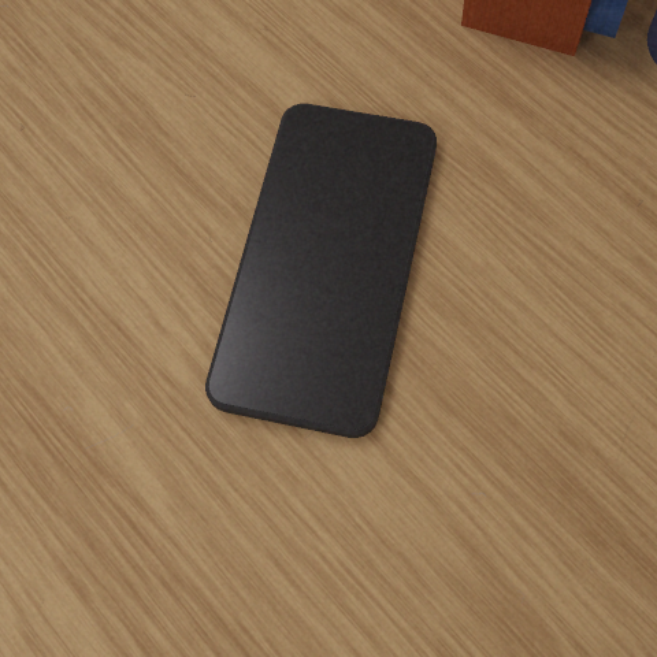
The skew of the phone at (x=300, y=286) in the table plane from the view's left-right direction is 77°.
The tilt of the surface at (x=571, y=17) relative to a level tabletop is 90°.
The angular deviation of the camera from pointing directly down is 22°.
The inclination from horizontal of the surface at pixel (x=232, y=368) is 0°.
